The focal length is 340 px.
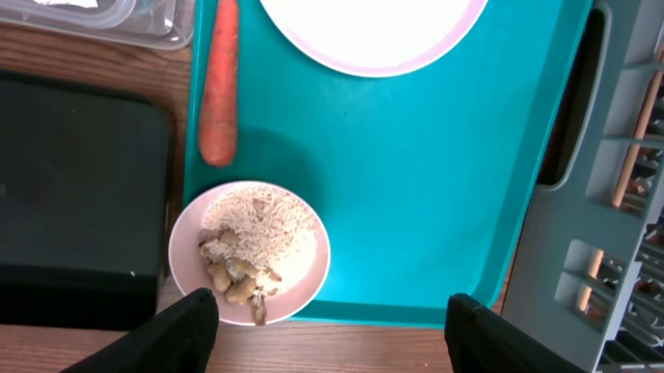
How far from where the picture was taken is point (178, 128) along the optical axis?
0.27 metres

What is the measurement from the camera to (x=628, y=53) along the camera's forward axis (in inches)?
9.67

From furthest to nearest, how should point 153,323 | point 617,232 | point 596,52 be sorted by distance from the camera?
point 596,52 → point 617,232 → point 153,323

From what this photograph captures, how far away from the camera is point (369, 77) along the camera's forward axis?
0.27 meters

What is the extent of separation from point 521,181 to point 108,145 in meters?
0.36

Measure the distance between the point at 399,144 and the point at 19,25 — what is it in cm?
29.6

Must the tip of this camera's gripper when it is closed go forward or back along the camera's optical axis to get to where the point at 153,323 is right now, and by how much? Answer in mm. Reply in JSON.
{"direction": "back", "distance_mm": 25}

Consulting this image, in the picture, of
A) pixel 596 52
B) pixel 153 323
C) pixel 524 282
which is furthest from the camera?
pixel 524 282

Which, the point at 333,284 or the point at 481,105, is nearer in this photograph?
the point at 481,105

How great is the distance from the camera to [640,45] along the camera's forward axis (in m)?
0.24

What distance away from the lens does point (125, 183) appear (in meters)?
0.27

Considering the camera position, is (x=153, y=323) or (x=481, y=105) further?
(x=481, y=105)

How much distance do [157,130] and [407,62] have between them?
206 mm

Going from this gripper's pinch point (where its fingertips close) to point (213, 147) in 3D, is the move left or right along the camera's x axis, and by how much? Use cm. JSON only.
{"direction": "left", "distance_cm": 8.7}

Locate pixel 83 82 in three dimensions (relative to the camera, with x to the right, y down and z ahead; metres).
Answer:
(-0.188, -0.080, 0.252)

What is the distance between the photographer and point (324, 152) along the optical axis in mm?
288

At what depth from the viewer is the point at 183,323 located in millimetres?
74

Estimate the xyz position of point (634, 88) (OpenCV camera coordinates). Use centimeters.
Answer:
(22.2, -7.3, 24.6)

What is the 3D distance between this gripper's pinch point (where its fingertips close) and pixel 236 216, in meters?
0.20

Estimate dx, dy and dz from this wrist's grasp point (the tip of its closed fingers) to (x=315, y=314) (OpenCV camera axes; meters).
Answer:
(-0.015, 0.085, 0.220)

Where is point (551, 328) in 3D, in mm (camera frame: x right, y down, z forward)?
(193, 125, 294)

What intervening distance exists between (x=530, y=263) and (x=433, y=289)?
0.313ft

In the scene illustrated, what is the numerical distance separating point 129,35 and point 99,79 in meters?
0.04

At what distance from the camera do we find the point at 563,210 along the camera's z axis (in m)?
0.29

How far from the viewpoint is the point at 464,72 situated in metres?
0.28

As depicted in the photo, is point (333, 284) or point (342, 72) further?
point (333, 284)

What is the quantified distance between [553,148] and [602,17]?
0.357ft
